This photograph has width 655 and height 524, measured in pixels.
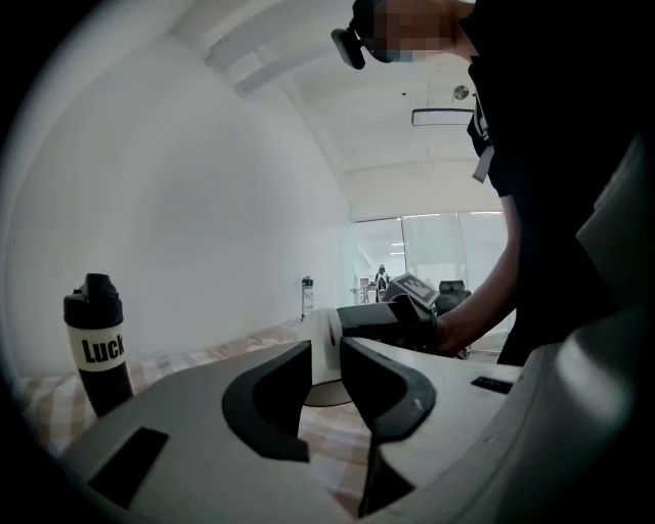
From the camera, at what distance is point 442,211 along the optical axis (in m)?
2.68

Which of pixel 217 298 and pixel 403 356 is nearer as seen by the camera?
pixel 403 356

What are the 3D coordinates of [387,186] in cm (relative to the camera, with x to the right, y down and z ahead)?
(122.8, -153.7, 289.0)

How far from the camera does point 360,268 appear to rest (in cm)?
302.5

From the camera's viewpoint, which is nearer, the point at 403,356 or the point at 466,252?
the point at 403,356

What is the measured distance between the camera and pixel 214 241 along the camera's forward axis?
0.46m

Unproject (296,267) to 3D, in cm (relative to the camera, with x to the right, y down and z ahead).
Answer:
(-19.9, 4.2, 95.5)

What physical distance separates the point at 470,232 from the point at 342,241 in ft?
9.82

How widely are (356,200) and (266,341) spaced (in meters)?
3.06

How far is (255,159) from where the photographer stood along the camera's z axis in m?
0.63

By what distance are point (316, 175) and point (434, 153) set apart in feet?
9.17

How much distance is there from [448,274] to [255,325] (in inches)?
145.15

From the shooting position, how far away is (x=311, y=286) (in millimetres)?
898

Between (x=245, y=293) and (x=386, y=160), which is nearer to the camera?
(x=245, y=293)

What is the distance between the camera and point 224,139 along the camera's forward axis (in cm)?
45.3

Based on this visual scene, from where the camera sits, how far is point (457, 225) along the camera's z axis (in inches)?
106.56

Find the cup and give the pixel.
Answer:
[322, 347]

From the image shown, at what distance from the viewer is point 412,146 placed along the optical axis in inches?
89.65
